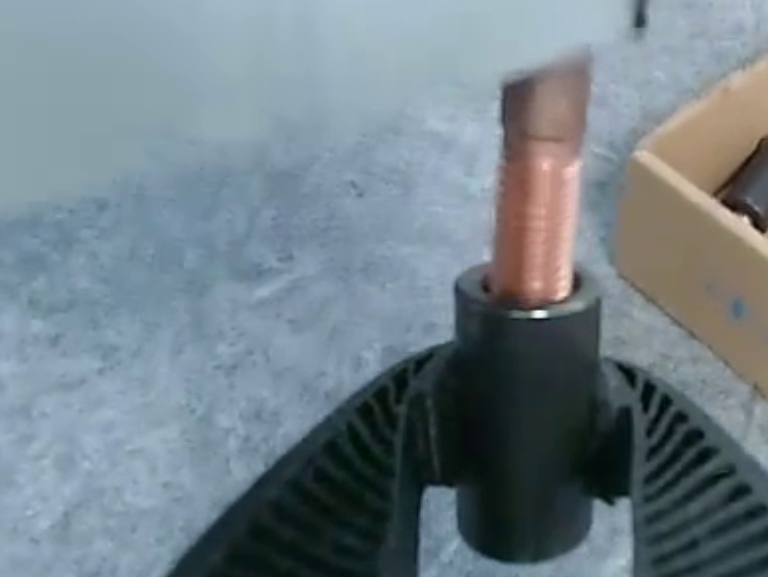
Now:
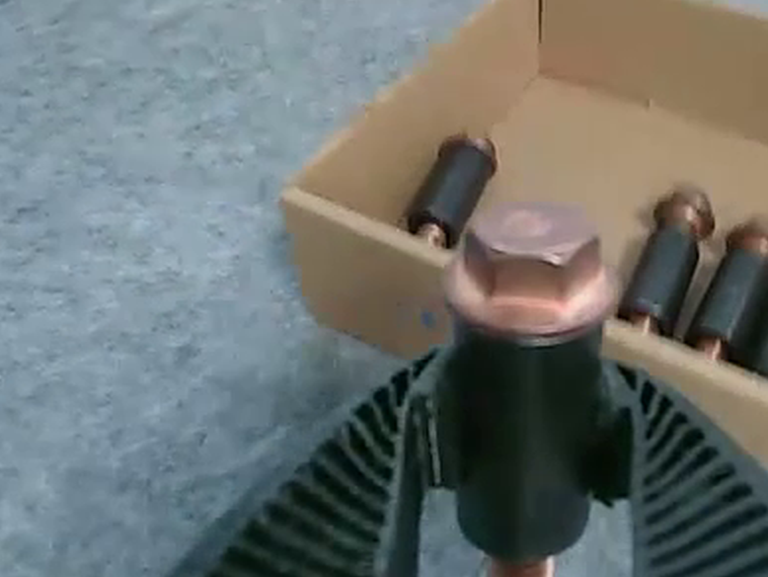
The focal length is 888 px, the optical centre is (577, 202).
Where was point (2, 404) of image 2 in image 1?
[347, 267]
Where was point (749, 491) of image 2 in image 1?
on the gripper
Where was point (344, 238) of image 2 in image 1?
[683, 208]
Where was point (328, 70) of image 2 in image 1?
[658, 36]
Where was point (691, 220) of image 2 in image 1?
out of view
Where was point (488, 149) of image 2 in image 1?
out of view
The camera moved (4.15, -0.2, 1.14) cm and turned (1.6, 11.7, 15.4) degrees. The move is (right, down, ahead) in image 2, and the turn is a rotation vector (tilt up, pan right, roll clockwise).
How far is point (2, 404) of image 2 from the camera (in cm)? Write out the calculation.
In image 1: (347, 267)
Lens distortion: small
With the camera's turn undone = (347, 267) rotated by (-1.6, -11.7, -15.4) degrees = (173, 387)
Shift in x = 173 - 2 = 171 px
Pixels from centre = 173 - 577 = -404 px
Depth = (focal length × move right - pixels from centre × move ahead) / shift = (888 × 4.15 - (-404) × 1.14) / 171 = (3685.2 - (-460.56)) / 171 = 4145.76 / 171 = 24.2 cm
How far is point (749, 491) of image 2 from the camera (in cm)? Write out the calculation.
In image 1: it moves with the camera, so can't triangulate
Depth by eye ≈ 9.5 cm
